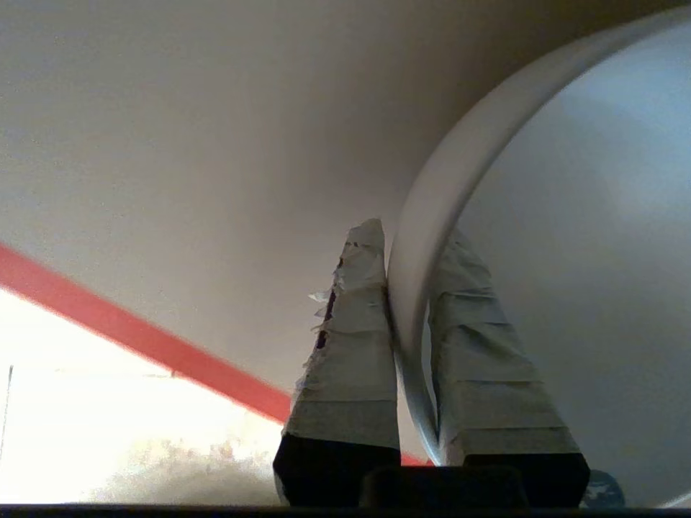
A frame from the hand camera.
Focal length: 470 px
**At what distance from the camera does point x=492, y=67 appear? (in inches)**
5.5 in.

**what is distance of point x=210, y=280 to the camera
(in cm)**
12.6 cm.

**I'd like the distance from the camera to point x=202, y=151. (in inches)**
4.7 in.

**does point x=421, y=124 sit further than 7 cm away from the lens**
Yep.

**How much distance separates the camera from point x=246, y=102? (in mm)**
122 mm.

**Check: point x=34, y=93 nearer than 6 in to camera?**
Yep.

